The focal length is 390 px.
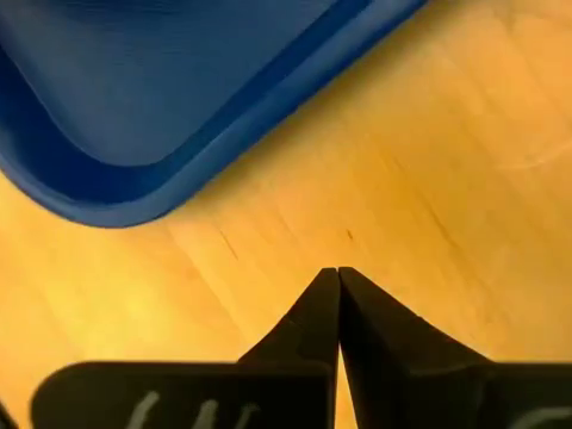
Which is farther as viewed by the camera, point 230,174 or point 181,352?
point 181,352

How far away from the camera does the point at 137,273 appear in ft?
0.58

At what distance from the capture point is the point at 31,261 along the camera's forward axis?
0.21 m

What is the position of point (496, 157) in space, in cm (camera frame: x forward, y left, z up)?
(11.0, -6.1, 1.6)

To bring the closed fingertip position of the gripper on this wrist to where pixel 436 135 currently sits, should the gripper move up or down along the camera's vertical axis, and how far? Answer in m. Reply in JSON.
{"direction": "up", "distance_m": 0.043}

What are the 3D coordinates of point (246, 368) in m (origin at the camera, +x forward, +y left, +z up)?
(0.035, 0.004, -0.014)

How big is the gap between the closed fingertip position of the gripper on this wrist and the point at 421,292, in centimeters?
3.6

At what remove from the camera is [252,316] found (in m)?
0.16

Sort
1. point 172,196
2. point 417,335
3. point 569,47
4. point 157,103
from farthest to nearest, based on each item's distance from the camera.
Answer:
point 157,103
point 172,196
point 569,47
point 417,335

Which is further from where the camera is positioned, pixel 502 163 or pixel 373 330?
pixel 502 163

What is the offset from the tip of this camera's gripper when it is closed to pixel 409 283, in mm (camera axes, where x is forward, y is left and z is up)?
(18, -27, -4)

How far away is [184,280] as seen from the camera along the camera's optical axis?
0.17m

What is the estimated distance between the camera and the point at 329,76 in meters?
0.10

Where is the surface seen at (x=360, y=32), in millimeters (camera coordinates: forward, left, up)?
(99, -19, 47)

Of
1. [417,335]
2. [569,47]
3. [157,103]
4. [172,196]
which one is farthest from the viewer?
[157,103]

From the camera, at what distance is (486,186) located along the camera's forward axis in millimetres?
112

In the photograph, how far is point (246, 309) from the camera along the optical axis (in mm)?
156

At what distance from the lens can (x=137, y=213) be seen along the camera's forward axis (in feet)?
0.46

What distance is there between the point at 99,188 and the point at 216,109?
0.06m

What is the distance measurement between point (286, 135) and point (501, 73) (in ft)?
0.22

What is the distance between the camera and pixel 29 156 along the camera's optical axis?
0.533 ft

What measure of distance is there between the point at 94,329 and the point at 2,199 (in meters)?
0.09

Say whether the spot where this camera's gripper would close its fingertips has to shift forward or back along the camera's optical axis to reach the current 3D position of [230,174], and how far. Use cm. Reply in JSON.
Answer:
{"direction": "forward", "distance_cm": 3.9}

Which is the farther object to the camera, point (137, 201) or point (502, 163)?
point (137, 201)

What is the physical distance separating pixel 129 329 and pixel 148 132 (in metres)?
0.10

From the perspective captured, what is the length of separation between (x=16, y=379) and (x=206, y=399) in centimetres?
27.6

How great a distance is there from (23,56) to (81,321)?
131mm
